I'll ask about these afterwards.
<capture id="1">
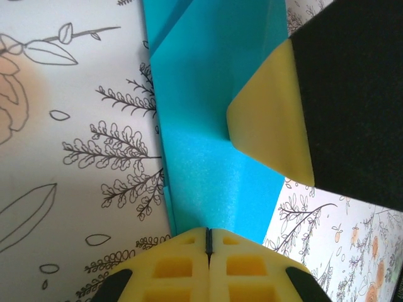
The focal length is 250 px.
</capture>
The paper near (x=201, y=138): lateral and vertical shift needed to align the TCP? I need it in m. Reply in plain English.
You point straight at the paper near (x=201, y=138) after moving 0.003 m left and 0.035 m up.

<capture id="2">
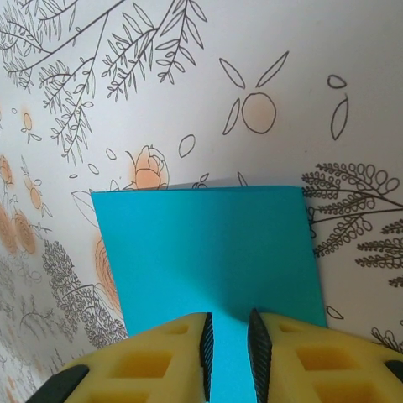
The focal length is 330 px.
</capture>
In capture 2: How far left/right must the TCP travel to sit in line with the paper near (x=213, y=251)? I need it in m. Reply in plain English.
Laterally, the paper near (x=213, y=251) lies away from the gripper tips by 0.007 m left.

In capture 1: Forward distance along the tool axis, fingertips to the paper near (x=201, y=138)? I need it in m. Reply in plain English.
The approach-axis offset between the TCP and the paper near (x=201, y=138) is 0.018 m.

